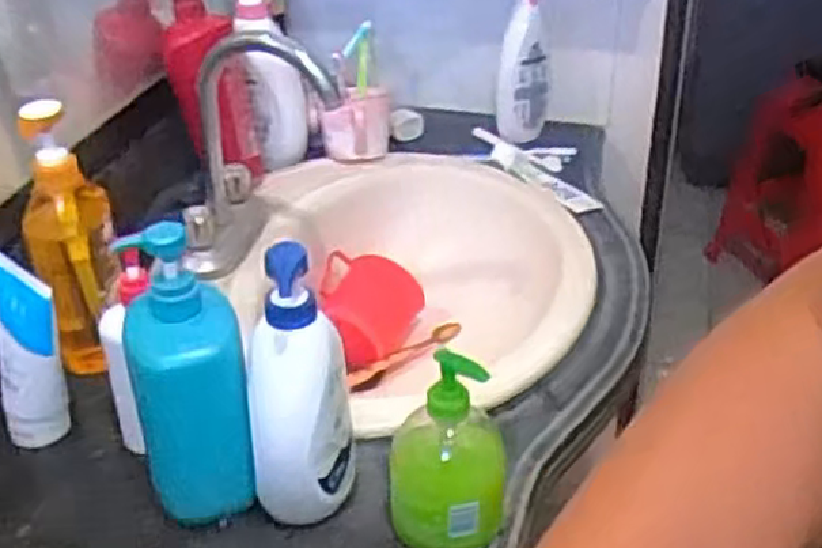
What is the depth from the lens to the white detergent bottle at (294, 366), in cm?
71.9
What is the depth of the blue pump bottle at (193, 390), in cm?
70.8
